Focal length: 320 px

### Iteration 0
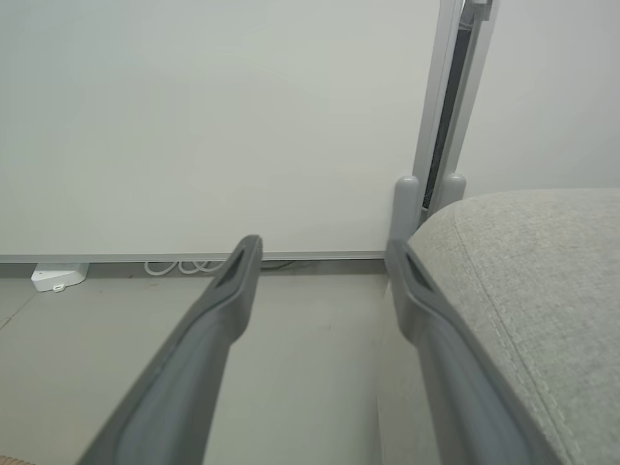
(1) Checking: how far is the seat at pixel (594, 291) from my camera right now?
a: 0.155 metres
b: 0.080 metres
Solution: a
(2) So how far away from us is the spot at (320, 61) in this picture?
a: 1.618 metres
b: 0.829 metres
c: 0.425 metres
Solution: c
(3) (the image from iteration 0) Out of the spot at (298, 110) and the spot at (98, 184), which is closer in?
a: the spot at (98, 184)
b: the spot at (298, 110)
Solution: b

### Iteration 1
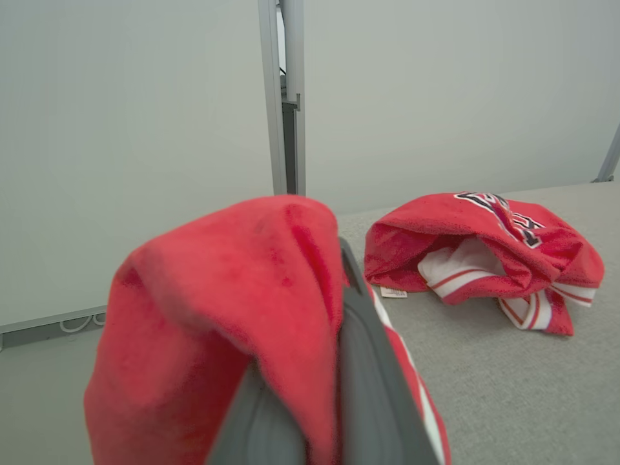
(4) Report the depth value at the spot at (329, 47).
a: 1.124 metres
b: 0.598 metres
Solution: b
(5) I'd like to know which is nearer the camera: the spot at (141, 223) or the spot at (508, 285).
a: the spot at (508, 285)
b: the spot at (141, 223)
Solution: a
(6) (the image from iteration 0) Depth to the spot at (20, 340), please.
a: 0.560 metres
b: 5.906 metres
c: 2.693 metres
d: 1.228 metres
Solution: a

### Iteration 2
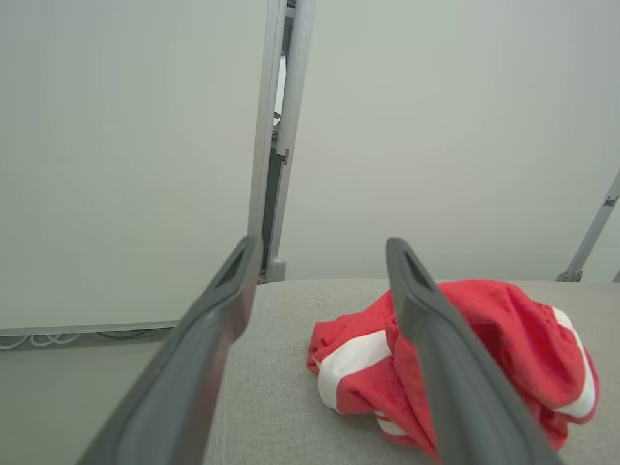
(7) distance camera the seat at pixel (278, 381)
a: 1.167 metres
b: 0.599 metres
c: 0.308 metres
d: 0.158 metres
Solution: c
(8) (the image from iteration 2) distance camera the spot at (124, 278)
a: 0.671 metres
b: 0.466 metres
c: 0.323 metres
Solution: a

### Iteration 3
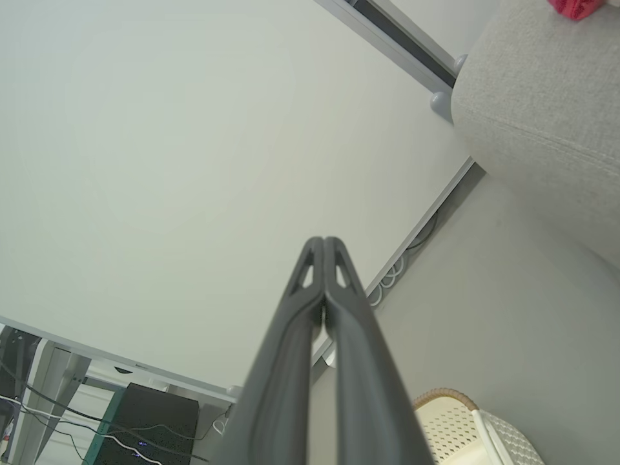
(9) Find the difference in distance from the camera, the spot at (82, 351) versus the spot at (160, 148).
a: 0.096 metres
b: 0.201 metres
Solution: b
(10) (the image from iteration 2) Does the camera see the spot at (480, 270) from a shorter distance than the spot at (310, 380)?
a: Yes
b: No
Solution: b
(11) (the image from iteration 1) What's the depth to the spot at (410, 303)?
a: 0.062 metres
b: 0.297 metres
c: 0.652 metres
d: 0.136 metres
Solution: b
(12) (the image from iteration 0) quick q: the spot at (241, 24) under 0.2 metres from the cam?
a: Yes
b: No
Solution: b
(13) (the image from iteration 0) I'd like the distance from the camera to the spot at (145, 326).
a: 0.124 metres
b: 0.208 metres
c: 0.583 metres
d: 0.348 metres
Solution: c
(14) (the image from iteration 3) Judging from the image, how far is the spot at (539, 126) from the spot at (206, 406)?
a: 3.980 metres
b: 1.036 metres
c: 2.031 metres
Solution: c
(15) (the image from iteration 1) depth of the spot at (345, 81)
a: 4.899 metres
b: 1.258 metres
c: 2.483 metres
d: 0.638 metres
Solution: d
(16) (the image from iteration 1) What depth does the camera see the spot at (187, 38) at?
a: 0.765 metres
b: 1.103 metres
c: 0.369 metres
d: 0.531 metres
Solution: d
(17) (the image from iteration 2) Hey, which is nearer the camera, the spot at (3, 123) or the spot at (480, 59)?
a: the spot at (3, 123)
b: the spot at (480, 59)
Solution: a
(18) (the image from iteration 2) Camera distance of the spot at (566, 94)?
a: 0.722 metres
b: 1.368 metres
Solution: a
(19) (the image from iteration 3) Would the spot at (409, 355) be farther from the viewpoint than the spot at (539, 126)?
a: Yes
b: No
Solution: a
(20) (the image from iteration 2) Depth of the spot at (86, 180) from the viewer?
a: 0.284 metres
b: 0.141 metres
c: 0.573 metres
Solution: c
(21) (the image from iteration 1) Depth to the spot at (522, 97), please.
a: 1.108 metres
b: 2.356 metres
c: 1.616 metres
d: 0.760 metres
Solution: d
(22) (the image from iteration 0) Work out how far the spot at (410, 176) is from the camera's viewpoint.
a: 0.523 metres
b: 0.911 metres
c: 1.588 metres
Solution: a
